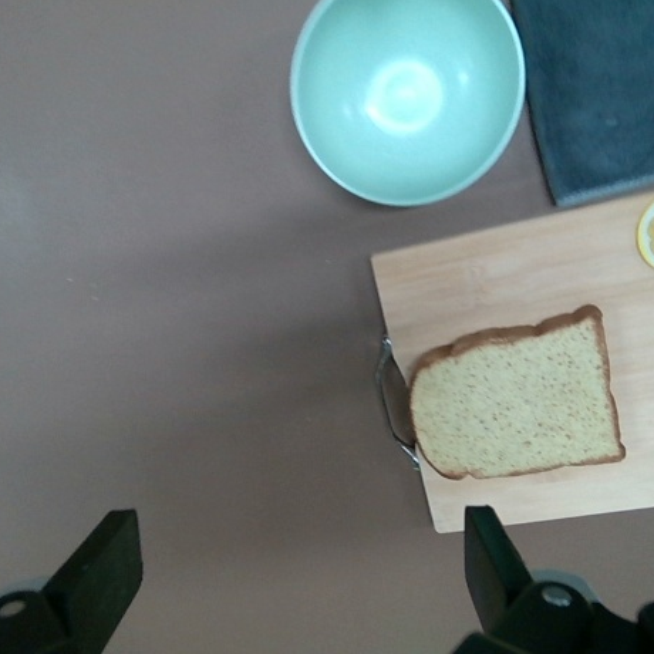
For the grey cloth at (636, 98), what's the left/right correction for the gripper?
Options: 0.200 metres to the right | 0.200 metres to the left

0.200 metres to the right

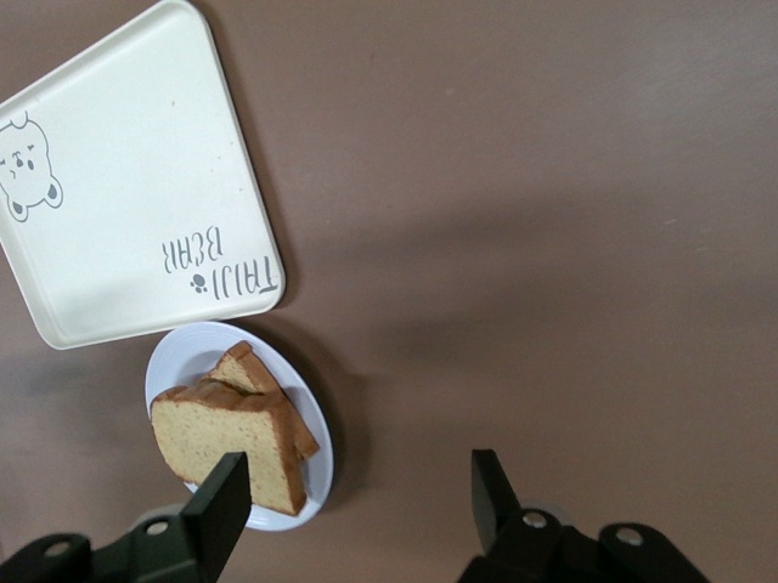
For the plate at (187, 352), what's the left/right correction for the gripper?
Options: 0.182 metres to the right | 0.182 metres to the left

0.182 metres to the left

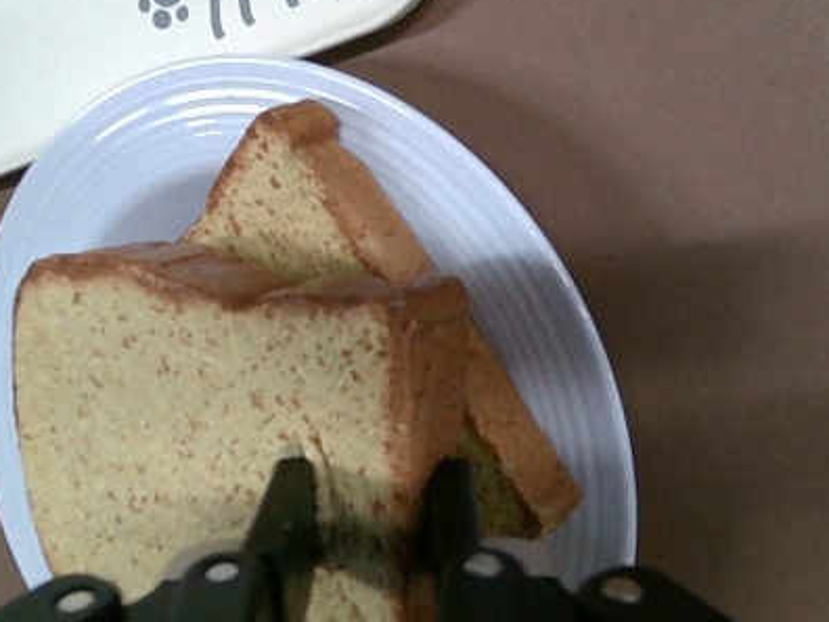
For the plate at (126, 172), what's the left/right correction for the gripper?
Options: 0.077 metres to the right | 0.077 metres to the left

0.077 metres to the left

